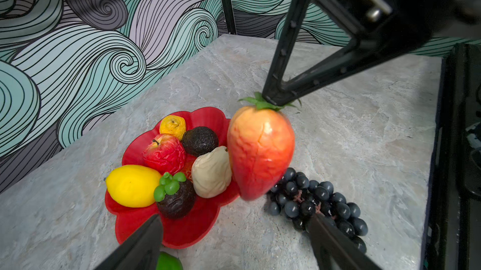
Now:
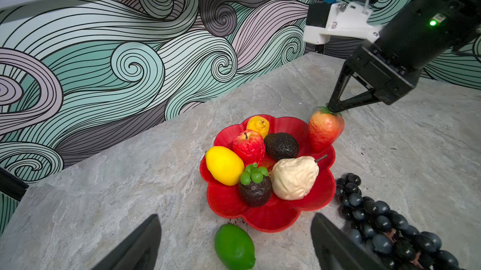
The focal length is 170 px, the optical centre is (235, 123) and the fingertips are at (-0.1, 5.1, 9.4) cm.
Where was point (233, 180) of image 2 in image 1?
[150, 198]
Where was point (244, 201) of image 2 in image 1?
[166, 217]
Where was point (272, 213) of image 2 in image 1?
[199, 217]
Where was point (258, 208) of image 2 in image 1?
[183, 218]
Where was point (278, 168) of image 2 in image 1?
[194, 168]
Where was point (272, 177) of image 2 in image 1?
[192, 179]
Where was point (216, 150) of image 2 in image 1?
[118, 172]
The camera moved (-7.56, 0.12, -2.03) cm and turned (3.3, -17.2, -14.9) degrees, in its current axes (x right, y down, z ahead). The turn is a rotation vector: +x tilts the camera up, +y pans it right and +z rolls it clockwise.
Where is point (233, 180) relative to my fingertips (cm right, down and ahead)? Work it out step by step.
In image 1: (150, 198)
Lens distortion: small
Without the rotation = (150, 198) rotated by (-3.3, 17.2, 14.9) degrees = (190, 185)
Parallax in x = 190 − 233 = -43 px
Pixels from centre = 190 − 235 = -45 px
Depth = (focal length × move right − pixels from centre × move ahead) / parallax = (170 × (-7.56) − (-45) × (-2.03)) / (-43) = (-1285.2 − 91.35) / (-43) = -1376.55 / (-43) = 32.0 cm
Right of the camera ≈ -0.3 cm
Down from the camera ≈ 10.1 cm
From the fingertips = (right, down, depth) − fingertips = (-0.3, 10.1, 32.0) − (-0.1, 5.1, 9.4) = (-0.2, 5.0, 22.6) cm
Between the fingers? no
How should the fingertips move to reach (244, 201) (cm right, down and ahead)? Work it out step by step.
In image 1: (166, 217)
Lens distortion: small
Without the rotation = (166, 217) rotated by (-3.3, 17.2, 14.9) degrees = (198, 207)
Parallax in x = 198 − 244 = -46 px
Pixels from centre = 198 − 235 = -37 px
Depth = (focal length × move right − pixels from centre × move ahead) / parallax = (170 × (-7.56) − (-37) × (-2.03)) / (-46) = (-1285.2 − 75.11) / (-46) = -1360.31 / (-46) = 29.6 cm
Right of the camera ≈ 1.5 cm
Down from the camera ≈ 12.7 cm
From the fingertips = (right, down, depth) − fingertips = (1.5, 12.7, 29.6) − (-0.1, 5.1, 9.4) = (1.6, 7.6, 20.2) cm
Between the fingers? no
